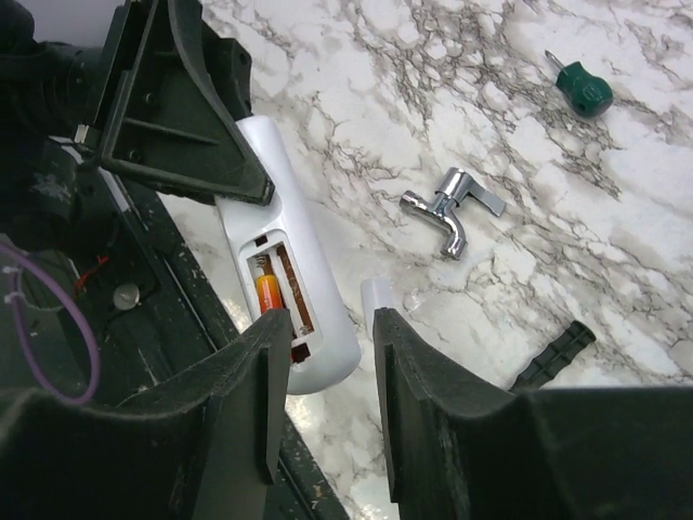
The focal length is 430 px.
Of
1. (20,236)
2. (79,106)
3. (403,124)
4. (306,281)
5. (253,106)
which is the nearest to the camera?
(306,281)

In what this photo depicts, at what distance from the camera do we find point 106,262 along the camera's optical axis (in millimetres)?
459

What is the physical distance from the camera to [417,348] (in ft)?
0.332

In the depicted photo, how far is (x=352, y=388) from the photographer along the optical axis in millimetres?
391

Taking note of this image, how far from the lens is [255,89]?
511mm

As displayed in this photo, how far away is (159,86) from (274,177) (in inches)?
3.03

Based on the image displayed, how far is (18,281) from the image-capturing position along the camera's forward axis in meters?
0.473

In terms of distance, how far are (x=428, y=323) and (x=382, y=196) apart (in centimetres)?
13.9

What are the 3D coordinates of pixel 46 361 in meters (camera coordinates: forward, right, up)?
(0.439, -0.317, -0.103)

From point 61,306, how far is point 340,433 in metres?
0.331

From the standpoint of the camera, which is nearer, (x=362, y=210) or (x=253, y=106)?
(x=362, y=210)

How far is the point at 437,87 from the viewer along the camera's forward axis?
475mm

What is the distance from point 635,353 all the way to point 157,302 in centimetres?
45.7

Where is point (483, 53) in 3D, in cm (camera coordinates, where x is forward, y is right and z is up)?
(47.9, 15.2, 23.7)

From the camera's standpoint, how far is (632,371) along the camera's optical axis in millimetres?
361

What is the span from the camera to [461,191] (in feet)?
1.334

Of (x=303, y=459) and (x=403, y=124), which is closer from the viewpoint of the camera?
(x=303, y=459)
